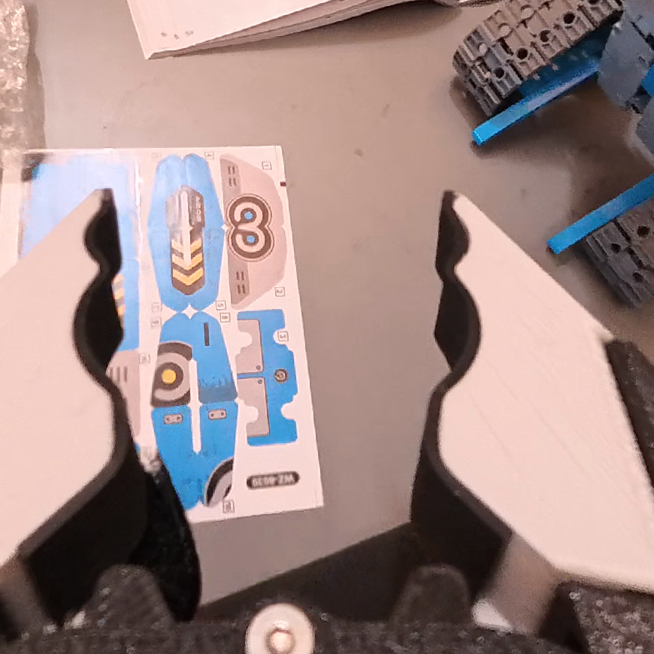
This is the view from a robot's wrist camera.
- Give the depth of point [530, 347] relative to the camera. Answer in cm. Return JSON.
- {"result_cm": 9.2}
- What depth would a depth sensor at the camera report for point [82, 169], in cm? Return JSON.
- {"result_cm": 26.9}
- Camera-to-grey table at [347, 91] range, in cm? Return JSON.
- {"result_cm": 31.1}
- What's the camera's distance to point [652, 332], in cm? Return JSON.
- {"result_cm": 31.0}
